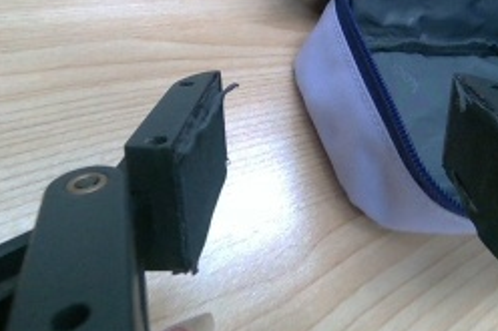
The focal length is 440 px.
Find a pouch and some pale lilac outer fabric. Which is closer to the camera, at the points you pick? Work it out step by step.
Pouch: pixel (452, 5), depth ≈ 24.9 cm
Pale lilac outer fabric: pixel (384, 191), depth ≈ 15.8 cm
Depths: 15.8 < 24.9
Closer: pale lilac outer fabric
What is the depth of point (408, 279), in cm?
16.9
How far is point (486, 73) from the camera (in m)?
0.245
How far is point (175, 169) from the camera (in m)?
0.076
